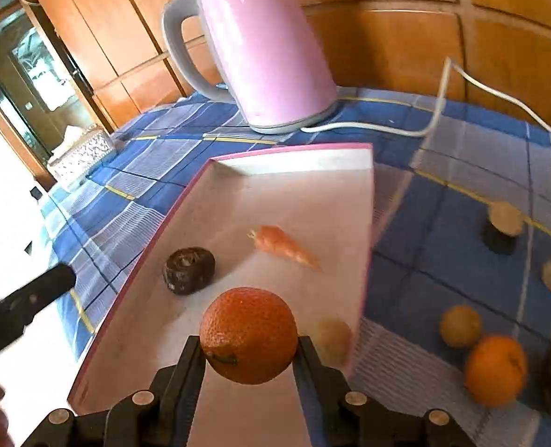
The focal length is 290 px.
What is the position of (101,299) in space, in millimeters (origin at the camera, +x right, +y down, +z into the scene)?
(-184, 76, 257)

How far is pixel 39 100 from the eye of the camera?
2783 millimetres

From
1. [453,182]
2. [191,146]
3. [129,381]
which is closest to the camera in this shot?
[129,381]

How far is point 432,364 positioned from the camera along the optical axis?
13.9cm

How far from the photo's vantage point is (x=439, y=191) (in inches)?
9.25

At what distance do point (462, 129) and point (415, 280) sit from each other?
0.242m

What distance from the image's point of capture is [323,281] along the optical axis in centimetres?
19.9

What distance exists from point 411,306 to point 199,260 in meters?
0.161

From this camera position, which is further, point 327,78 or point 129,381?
point 327,78

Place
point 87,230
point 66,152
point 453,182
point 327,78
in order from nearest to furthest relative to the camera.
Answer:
point 453,182
point 327,78
point 87,230
point 66,152

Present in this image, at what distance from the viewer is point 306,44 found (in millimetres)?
316

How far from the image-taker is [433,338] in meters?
0.151

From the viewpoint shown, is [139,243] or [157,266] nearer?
[157,266]

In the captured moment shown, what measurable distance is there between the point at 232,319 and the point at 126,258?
9.88 inches

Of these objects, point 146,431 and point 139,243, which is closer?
point 146,431

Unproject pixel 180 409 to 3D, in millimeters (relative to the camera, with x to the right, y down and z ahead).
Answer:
(-27, 53, 66)

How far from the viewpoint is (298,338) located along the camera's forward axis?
10.6cm

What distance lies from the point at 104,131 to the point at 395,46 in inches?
25.34

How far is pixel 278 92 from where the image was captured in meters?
0.347

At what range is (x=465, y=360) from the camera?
0.439ft

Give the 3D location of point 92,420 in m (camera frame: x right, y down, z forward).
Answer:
(-0.052, 0.055, 0.056)

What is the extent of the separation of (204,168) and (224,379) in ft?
0.760

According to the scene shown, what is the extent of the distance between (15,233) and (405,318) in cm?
281.0
